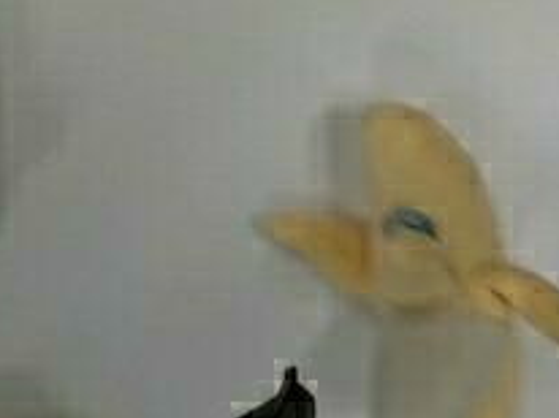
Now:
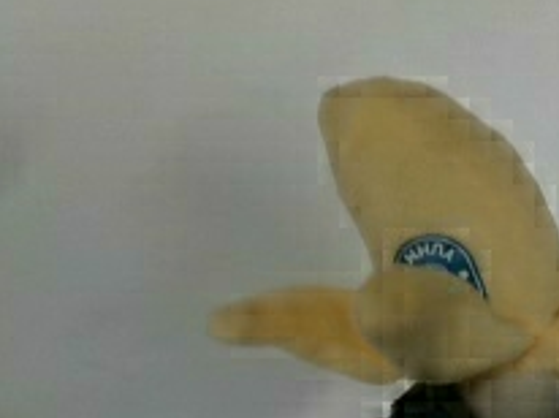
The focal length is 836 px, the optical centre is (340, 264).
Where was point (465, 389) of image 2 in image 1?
moved
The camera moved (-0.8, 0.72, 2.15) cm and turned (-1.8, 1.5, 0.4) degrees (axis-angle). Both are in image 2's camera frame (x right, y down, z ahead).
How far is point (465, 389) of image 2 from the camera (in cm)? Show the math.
Same point in image 1: it moved, so can't triangulate
Depth ≈ 16.8 cm
